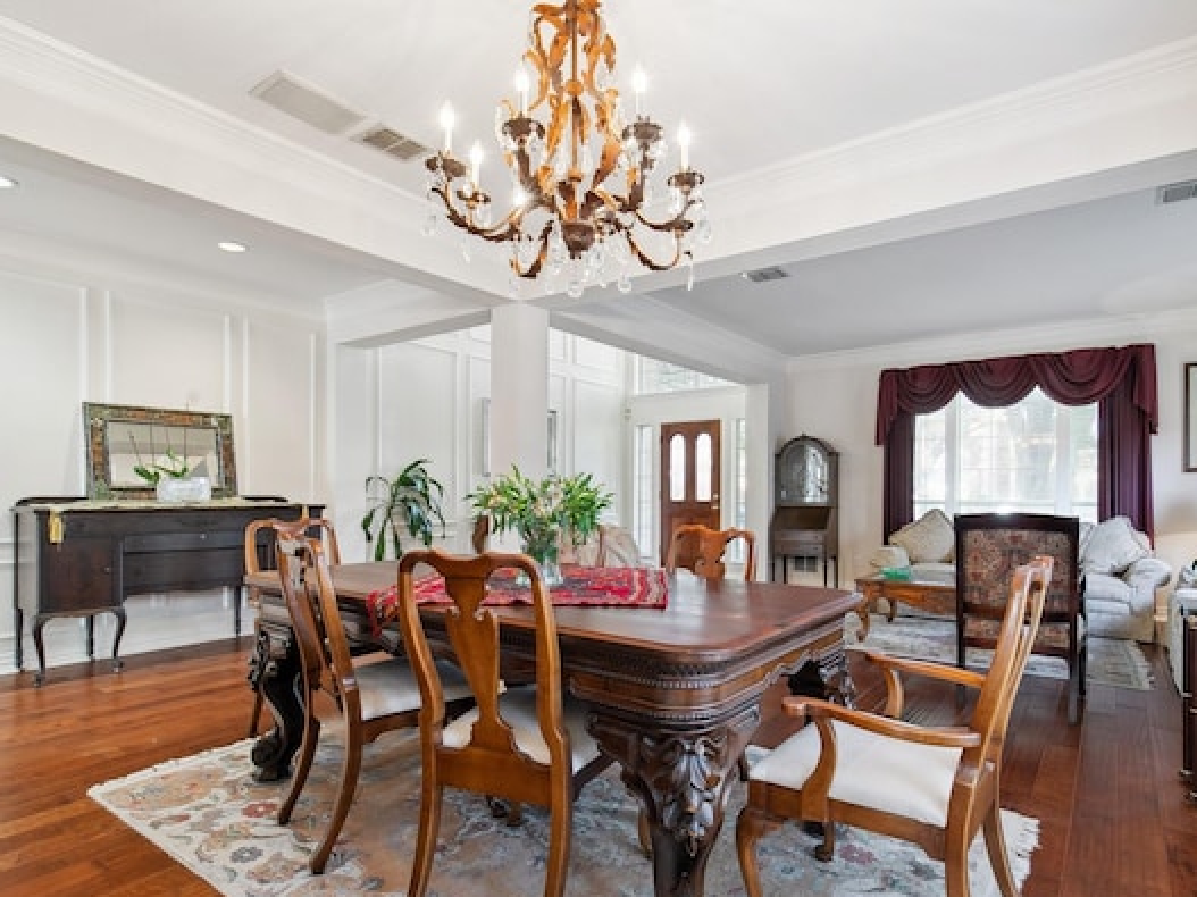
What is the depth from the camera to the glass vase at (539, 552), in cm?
223.8
